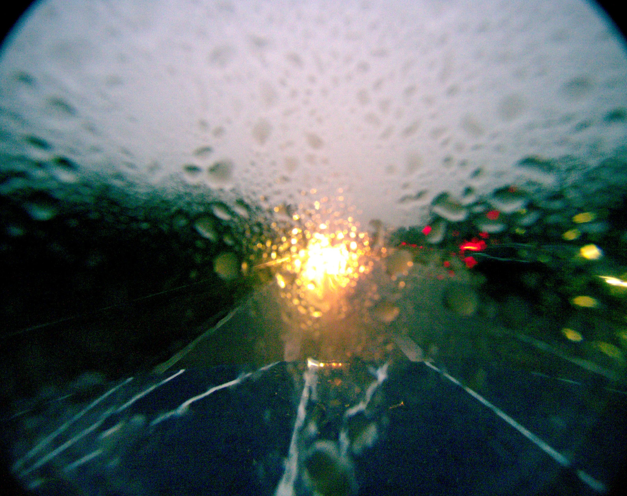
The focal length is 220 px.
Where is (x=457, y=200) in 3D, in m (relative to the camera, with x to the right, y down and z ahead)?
(40.67, -14.33, 62.91)

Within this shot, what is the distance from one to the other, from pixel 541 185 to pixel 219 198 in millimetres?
68354

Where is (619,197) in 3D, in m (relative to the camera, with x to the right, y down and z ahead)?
(46.96, -8.12, 33.97)

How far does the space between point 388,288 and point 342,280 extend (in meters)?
2.75

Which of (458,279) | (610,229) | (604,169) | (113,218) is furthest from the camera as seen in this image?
(604,169)

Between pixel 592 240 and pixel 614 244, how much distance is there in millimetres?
4011

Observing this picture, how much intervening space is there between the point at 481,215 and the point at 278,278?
60.2 meters

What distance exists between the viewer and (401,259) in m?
24.3

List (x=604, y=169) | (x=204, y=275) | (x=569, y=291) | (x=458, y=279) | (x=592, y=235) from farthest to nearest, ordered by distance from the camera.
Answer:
1. (x=604, y=169)
2. (x=592, y=235)
3. (x=204, y=275)
4. (x=458, y=279)
5. (x=569, y=291)

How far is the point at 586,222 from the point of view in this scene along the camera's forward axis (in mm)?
35804

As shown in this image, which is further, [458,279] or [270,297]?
[458,279]

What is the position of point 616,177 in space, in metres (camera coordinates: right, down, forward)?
(51.54, -12.46, 37.62)

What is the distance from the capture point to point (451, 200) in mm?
62007

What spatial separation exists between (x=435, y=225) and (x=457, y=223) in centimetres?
532

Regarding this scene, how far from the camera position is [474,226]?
55467mm

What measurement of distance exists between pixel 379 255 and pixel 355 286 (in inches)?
1010

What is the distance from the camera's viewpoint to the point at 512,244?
42.2m

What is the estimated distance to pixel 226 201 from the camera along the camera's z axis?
69.4 feet

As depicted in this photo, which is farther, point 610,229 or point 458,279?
point 610,229

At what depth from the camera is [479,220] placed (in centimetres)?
5414

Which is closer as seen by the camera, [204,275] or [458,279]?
[458,279]

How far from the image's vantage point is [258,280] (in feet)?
38.1

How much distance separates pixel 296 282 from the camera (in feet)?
36.2
